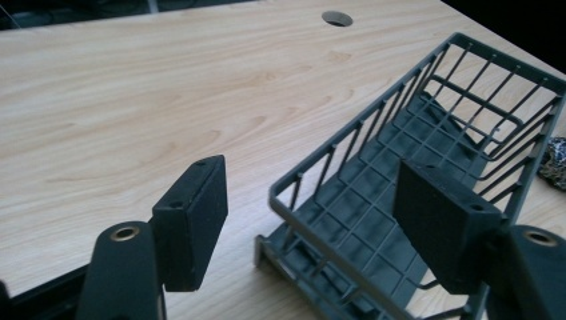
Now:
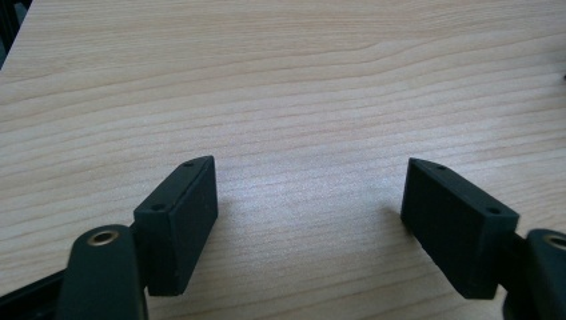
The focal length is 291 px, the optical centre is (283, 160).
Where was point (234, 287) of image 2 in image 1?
out of view
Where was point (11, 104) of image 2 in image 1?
out of view
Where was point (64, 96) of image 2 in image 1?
out of view
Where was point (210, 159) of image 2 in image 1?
on the gripper
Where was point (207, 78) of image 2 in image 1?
out of view
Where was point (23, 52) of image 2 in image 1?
out of view
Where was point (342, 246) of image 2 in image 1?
out of view
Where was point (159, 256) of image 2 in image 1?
on the gripper
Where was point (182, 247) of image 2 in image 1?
on the gripper
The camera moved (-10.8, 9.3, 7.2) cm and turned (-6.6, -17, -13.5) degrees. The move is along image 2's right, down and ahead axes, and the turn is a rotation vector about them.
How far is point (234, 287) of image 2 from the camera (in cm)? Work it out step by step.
Same point in image 1: out of view, so can't triangulate
Depth ~ 9.9 cm
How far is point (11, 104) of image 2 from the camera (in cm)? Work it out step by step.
Same point in image 1: out of view, so can't triangulate
Depth ~ 13.5 cm
